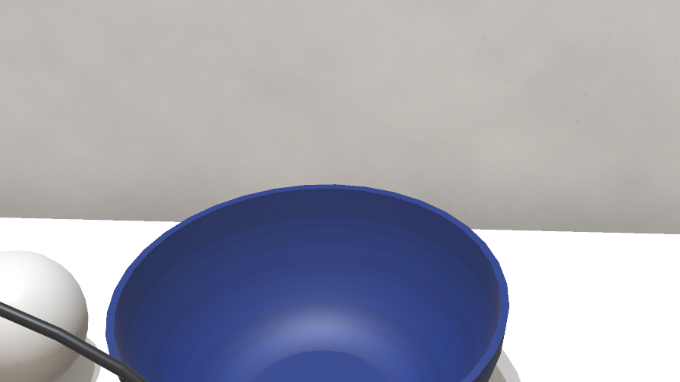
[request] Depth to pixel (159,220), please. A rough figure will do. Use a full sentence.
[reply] From the lens, pixel (159,220) is about 568 mm away.
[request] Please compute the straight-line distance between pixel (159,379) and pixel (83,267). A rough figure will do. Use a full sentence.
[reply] Measured point to point, pixel (159,379) and pixel (83,267) are 115 mm apart.
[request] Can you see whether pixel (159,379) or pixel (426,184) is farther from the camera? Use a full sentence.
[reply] Between pixel (159,379) and pixel (426,184), the object deeper in the scene is pixel (426,184).
